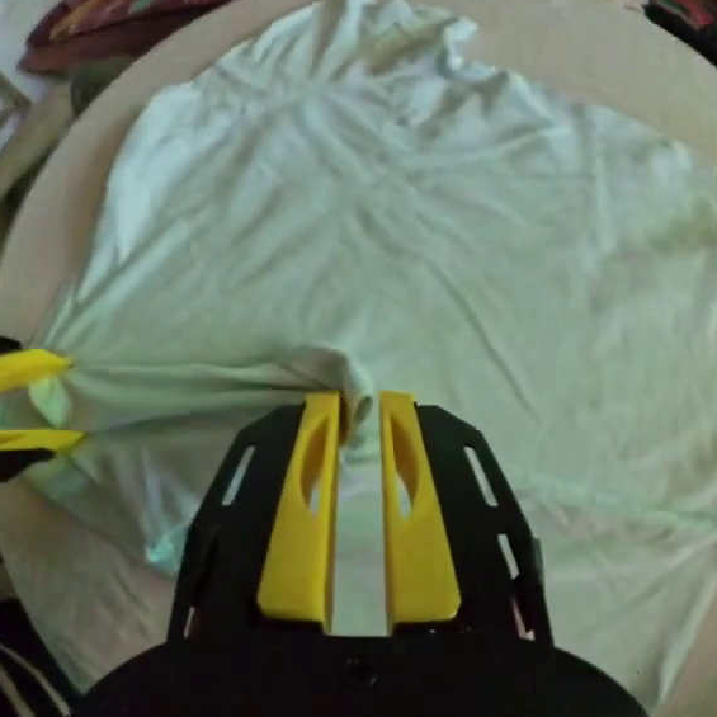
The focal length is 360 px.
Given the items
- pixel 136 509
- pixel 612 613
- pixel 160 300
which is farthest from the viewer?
pixel 160 300

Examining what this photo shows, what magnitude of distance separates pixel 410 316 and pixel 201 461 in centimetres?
15.7

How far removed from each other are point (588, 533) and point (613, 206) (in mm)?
228

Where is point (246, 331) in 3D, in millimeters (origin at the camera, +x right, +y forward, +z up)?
(-72, 224, 18)

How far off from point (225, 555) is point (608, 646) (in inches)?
9.76

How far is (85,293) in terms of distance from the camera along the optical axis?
0.26 m

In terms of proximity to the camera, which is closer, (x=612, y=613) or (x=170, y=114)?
(x=612, y=613)

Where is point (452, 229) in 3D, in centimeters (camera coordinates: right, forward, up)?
(6.1, 22.3, 8.6)

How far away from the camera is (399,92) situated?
0.26 meters

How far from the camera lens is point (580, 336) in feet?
0.64

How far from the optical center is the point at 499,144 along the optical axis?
0.24 metres

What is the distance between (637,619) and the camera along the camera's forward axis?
0.14 meters

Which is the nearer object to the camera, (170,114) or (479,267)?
(479,267)

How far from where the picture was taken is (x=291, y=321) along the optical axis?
0.729 ft

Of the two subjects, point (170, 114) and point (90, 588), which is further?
point (170, 114)

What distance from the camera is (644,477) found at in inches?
6.63

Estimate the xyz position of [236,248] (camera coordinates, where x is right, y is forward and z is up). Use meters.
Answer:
(-0.086, 0.241, 0.080)

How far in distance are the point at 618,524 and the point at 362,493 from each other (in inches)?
6.26

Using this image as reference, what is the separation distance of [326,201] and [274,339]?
10.6cm

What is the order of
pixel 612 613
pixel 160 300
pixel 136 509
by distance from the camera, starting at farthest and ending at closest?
pixel 160 300
pixel 136 509
pixel 612 613

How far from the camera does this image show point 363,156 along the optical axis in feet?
0.81

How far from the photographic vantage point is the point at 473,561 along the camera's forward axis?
0.06 metres

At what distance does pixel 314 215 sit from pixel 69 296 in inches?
9.17
